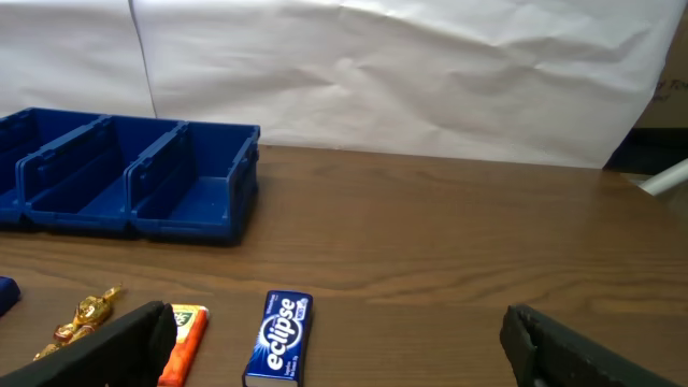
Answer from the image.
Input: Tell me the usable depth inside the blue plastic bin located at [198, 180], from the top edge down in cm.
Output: 8.0 centimeters
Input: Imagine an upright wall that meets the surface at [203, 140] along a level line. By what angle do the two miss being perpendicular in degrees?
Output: 86 degrees
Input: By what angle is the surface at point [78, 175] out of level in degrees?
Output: 87 degrees
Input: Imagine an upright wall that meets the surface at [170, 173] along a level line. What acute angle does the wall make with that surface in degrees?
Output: 3 degrees
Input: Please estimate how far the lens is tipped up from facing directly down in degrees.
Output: 60 degrees
